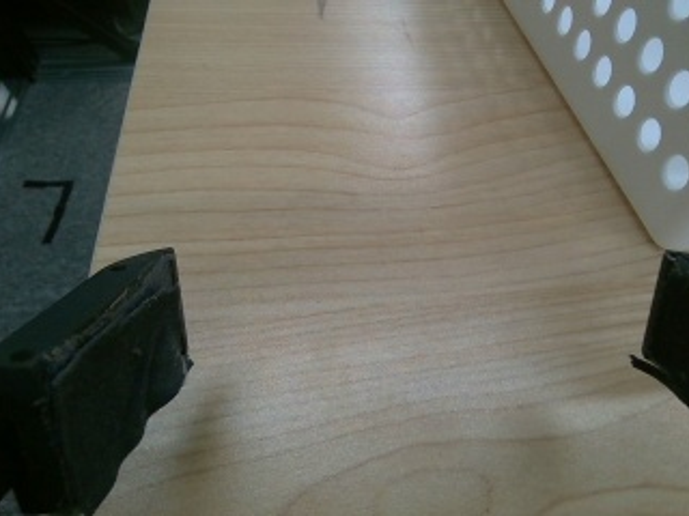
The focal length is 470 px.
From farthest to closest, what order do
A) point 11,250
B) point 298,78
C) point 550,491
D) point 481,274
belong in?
1. point 11,250
2. point 298,78
3. point 481,274
4. point 550,491

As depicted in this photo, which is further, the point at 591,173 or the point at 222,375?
the point at 591,173

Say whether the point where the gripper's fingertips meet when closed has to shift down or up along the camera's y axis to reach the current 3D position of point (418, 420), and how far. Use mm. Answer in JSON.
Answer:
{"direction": "down", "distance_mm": 31}

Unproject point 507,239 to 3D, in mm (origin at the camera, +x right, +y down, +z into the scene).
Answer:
(48, -5, 134)

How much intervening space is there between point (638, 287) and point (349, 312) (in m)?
0.081

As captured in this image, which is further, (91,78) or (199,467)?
(91,78)

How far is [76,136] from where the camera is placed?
1039 millimetres

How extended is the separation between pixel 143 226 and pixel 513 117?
129mm

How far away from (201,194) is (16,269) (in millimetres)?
898

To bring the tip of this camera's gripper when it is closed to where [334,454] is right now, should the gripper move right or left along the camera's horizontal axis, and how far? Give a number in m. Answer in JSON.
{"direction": "left", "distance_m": 0.017}

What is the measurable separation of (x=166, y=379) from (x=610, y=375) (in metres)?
0.102

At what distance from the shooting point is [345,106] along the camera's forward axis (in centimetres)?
16.5

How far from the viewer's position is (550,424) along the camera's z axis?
0.105m

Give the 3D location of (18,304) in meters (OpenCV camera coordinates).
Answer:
(-0.556, 0.079, 0.815)

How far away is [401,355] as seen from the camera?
4.47 inches

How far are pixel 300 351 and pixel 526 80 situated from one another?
139 mm

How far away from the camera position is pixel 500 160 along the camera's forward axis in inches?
6.02

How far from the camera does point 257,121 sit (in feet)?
0.520

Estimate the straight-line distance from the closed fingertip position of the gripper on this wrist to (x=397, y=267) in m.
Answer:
0.016

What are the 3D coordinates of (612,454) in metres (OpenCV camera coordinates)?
(0.060, 0.044, 0.102)

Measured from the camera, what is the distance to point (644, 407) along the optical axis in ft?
0.354

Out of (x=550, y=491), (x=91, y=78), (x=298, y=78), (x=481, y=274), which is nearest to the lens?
(x=550, y=491)

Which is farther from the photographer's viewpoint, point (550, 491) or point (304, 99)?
point (304, 99)

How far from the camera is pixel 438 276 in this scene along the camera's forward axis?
0.127 m

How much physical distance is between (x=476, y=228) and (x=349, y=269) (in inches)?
1.60

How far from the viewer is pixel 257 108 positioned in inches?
6.39

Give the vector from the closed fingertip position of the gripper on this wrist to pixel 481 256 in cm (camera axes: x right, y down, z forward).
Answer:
(2.3, -0.7, 1.9)
